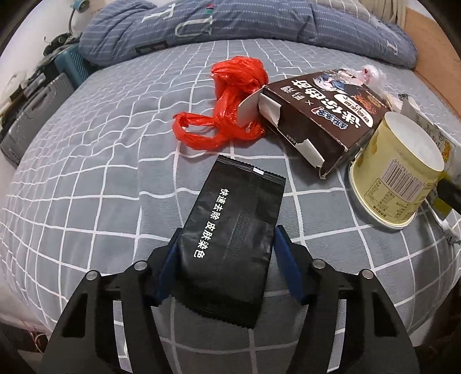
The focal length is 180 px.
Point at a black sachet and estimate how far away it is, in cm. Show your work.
Location: (224, 242)
Edges: (181, 231), (271, 248)
Size in the image = √((271 − 181)² + (248 − 231)²) = 92 px
Real size ≈ 5.6 cm
Depth = focal length × real size / size in the image = 180 × 5.6 / 92 = 11.0 cm
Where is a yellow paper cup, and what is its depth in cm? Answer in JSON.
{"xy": [378, 185], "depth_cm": 9.5}
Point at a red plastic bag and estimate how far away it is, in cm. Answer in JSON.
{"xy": [239, 77], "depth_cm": 14.0}
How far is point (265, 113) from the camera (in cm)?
14.6
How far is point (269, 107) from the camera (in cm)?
14.0
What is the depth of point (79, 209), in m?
0.134
